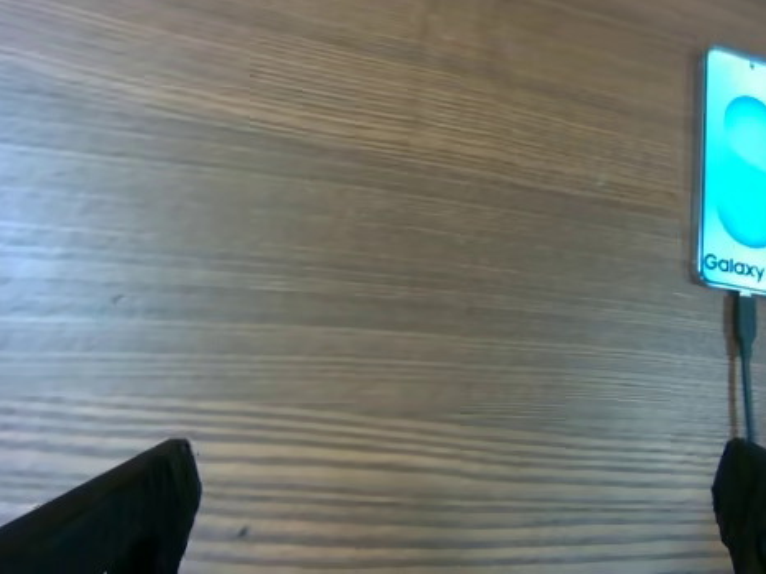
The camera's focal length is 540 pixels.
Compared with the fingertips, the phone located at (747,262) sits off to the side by 16.1 centimetres to the right.
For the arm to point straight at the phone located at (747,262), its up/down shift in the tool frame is 5.0 centimetres down.
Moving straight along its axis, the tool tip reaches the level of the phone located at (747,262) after 20.2 centimetres.
